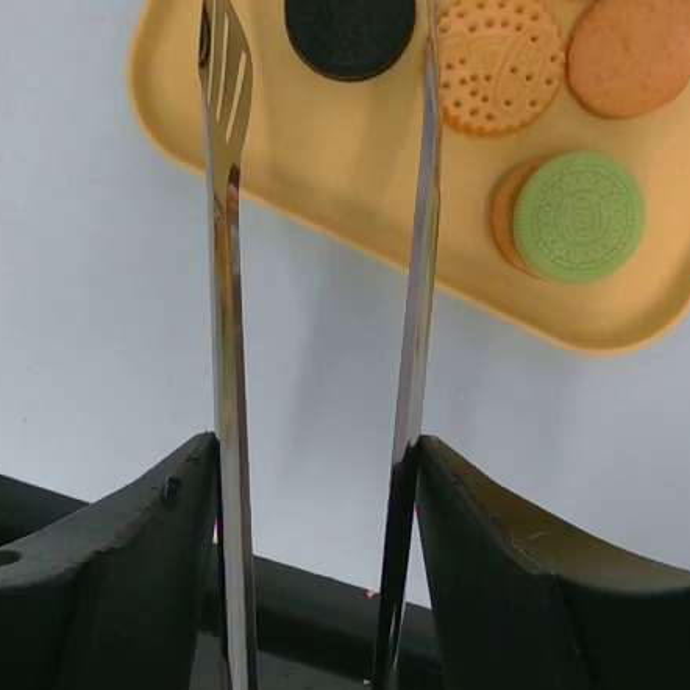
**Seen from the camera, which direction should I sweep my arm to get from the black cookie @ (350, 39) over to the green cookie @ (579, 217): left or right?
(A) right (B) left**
(A)

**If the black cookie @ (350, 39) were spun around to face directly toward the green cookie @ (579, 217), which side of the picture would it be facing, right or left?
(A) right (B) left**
(A)

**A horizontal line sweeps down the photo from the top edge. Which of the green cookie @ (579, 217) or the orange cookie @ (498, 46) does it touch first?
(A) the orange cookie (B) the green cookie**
(A)

